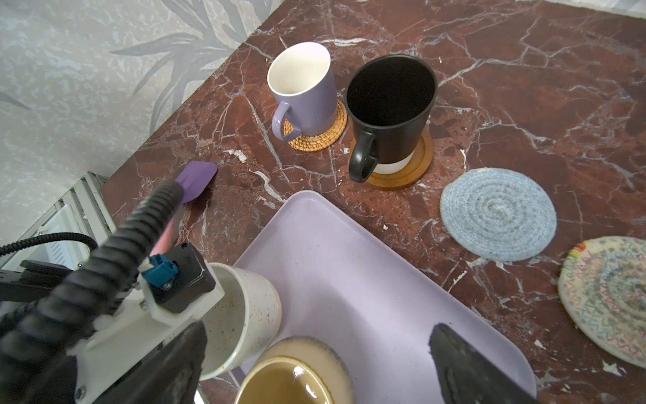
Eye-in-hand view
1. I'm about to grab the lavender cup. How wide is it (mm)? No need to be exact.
84 mm
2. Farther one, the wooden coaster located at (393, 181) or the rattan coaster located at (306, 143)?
The rattan coaster
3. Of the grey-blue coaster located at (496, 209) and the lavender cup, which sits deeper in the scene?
The lavender cup
